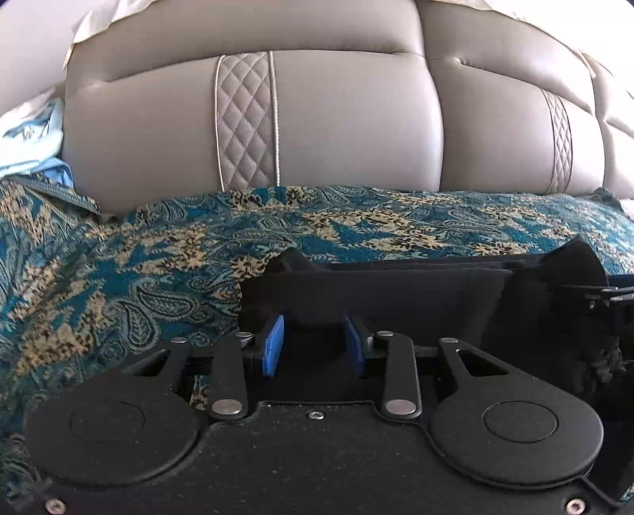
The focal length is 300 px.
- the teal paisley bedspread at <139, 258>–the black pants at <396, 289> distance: 0.260 m
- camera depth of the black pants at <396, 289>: 0.164 m
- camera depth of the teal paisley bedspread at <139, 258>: 0.276 m
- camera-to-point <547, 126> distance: 0.453 m
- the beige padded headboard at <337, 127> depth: 0.410 m
